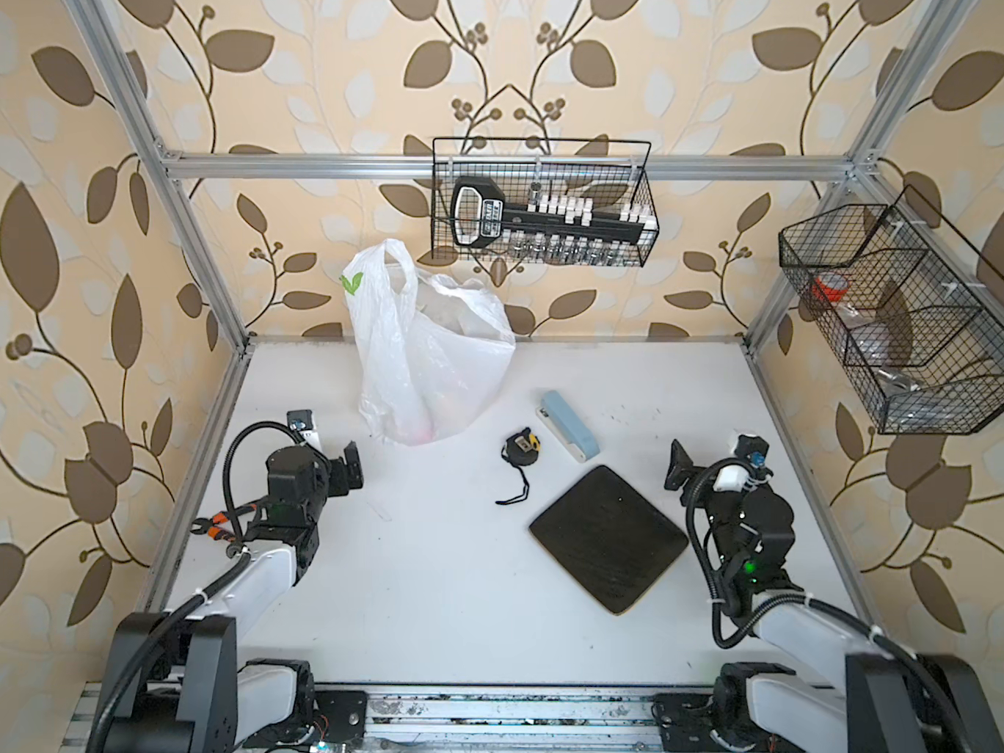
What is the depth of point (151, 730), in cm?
42.0
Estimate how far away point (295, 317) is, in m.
1.209
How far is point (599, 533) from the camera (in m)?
0.948
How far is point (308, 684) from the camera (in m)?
0.679
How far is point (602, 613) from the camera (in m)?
0.838
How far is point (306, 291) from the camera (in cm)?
117.3
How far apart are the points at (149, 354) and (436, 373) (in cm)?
49.0
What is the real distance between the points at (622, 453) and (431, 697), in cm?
56.4
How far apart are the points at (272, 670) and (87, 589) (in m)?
0.337
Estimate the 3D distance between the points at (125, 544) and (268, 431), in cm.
34.7
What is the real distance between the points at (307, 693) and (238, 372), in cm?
76.8
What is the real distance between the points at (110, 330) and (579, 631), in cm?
87.4
